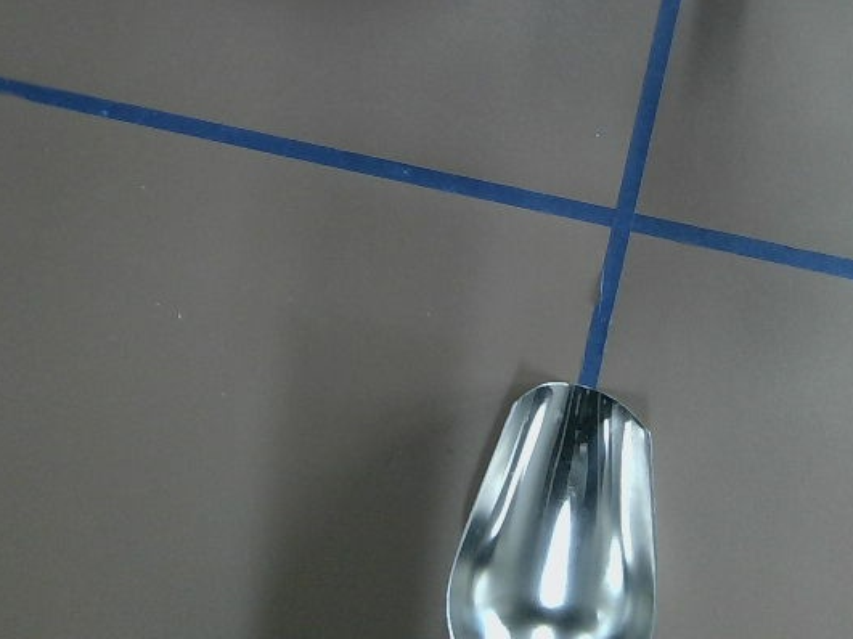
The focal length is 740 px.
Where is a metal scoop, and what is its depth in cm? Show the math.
Location: (555, 562)
Endpoints: (473, 510), (653, 510)
Apparent size = 653 - 473 = 180 px
Real size ≈ 8.9 cm
Distance = focal length * real size / apparent size = 740 * 8.9 / 180 = 36.6 cm
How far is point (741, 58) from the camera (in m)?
0.394
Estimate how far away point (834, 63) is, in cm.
39.2
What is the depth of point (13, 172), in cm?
40.6
